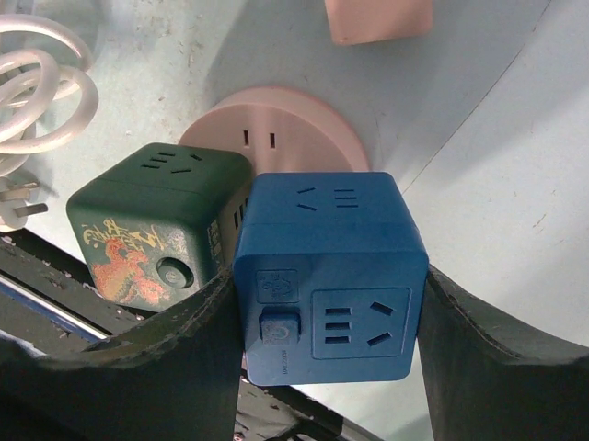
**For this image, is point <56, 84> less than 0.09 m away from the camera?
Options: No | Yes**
No

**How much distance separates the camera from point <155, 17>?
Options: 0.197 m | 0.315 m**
0.197 m

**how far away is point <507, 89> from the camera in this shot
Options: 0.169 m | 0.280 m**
0.169 m

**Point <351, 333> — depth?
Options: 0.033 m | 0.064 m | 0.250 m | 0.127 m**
0.127 m

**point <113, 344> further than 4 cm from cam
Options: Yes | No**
Yes

